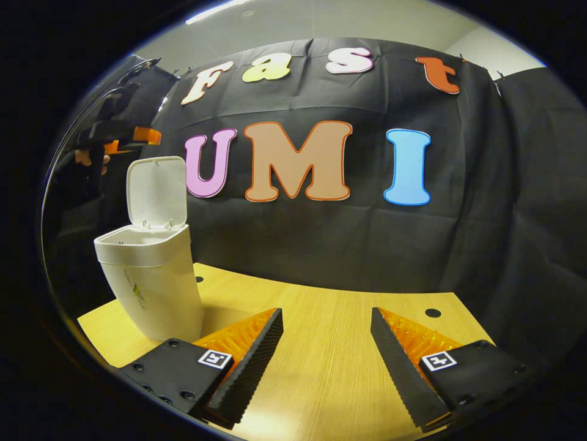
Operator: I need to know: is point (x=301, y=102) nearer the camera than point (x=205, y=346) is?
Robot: no
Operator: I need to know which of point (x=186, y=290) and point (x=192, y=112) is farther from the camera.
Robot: The farther one is point (x=192, y=112).
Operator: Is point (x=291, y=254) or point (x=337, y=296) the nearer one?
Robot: Point (x=337, y=296) is closer to the camera.
